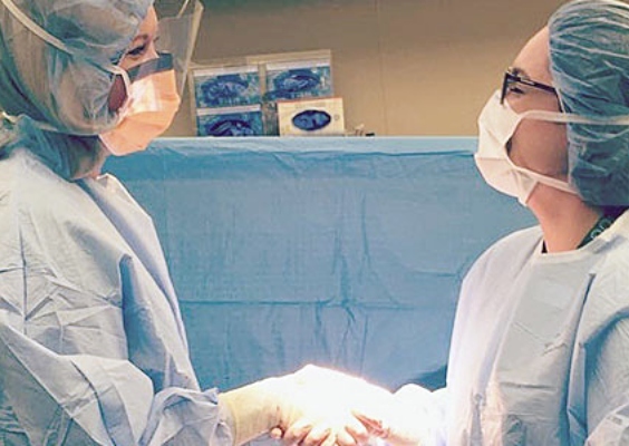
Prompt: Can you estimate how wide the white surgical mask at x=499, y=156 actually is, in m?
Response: About 0.153 m.

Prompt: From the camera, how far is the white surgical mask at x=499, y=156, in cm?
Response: About 149.7 cm.

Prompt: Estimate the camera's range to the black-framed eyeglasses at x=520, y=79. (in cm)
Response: About 146.6 cm.

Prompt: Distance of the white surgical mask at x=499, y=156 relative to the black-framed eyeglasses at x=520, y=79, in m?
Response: About 0.101 m.

